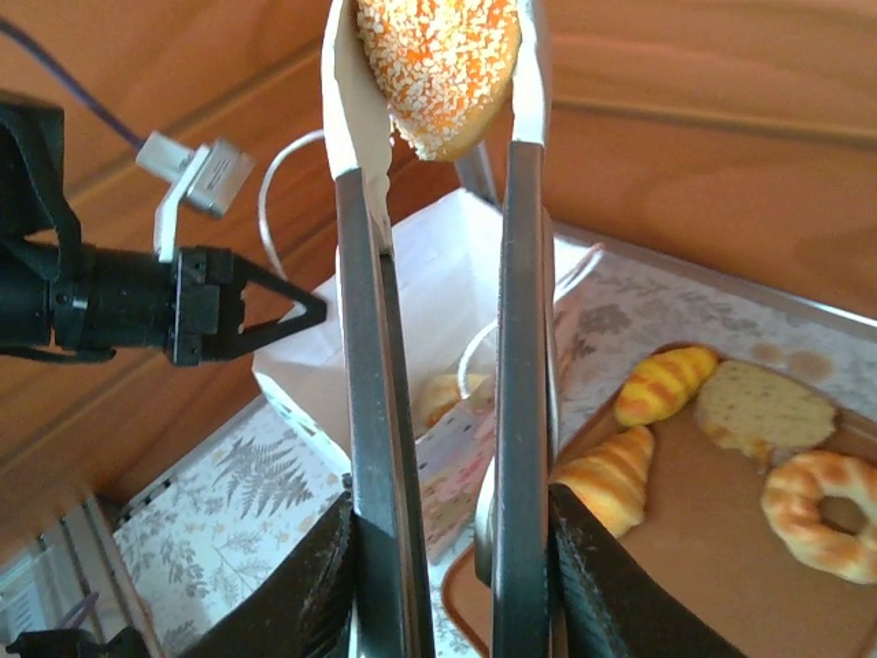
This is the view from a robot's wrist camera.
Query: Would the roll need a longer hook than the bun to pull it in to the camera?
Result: yes
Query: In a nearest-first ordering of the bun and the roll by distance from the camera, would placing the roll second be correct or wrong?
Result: correct
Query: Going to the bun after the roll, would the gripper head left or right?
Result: left
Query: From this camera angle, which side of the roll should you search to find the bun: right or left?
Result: left
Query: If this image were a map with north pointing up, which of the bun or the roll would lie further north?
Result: the bun
